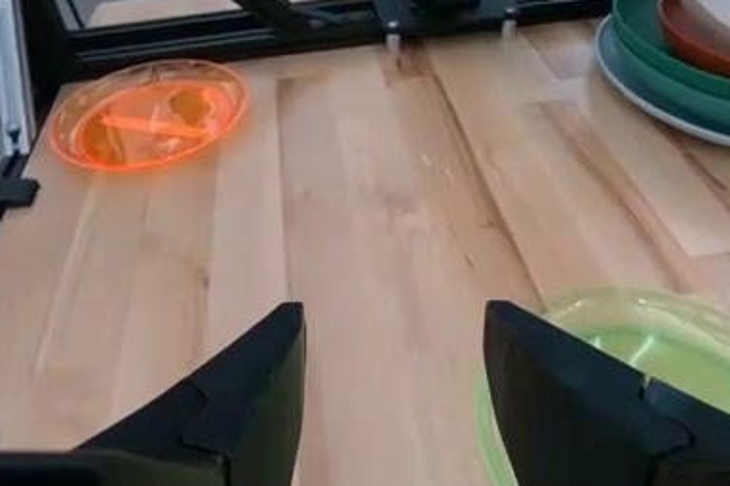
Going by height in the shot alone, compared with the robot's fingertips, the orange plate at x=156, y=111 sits higher.
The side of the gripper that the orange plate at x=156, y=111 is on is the left.
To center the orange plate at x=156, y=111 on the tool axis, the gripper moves 16 centimetres to the left and 4 centimetres down.
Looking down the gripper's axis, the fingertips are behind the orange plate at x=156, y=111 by 40 centimetres.
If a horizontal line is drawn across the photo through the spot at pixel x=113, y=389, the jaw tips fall above it.
